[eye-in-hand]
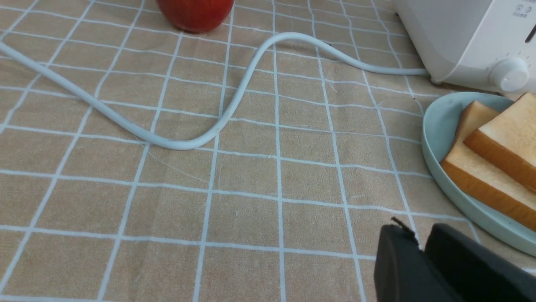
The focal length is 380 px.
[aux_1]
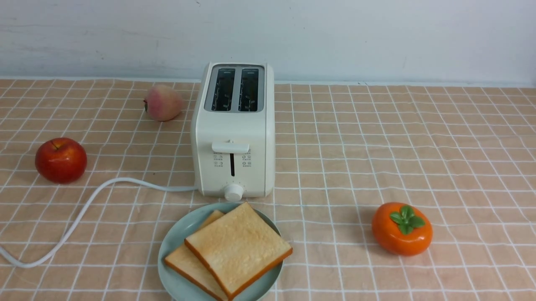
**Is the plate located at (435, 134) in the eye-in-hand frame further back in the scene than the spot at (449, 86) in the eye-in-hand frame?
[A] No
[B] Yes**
[A] No

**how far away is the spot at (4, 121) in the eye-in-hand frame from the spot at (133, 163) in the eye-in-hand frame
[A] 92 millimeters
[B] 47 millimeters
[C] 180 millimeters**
[A] 92 millimeters

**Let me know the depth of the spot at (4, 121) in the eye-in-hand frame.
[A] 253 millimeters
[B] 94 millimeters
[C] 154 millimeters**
[A] 253 millimeters

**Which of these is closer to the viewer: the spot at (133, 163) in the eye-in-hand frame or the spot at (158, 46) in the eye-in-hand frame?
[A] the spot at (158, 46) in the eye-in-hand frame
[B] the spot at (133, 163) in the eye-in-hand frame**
[B] the spot at (133, 163) in the eye-in-hand frame

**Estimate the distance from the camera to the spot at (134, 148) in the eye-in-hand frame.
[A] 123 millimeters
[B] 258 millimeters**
[B] 258 millimeters

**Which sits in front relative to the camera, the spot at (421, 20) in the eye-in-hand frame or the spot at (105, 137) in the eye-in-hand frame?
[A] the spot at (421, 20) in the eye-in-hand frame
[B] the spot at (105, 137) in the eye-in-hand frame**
[B] the spot at (105, 137) in the eye-in-hand frame

